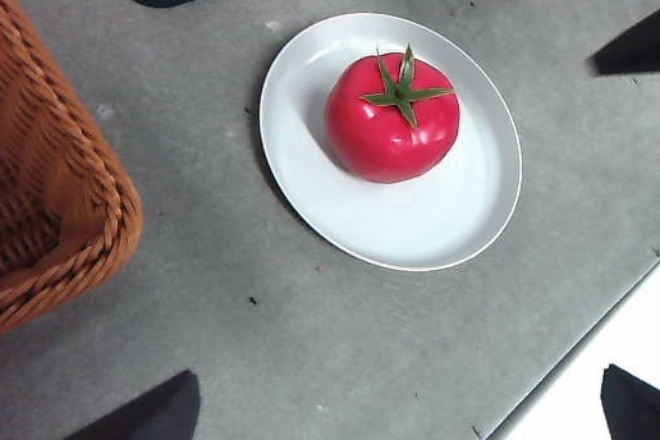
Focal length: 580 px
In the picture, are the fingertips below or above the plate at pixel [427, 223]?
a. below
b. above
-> a.
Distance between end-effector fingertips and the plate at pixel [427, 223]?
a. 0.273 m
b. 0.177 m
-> a.
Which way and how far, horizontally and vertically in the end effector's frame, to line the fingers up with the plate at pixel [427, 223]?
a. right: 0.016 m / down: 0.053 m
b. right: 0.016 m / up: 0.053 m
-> a.
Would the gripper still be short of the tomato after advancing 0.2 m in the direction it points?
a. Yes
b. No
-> a.
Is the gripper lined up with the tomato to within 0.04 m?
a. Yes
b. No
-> a.
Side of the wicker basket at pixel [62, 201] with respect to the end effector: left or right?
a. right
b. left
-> b.
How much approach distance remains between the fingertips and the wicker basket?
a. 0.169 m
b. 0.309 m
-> a.
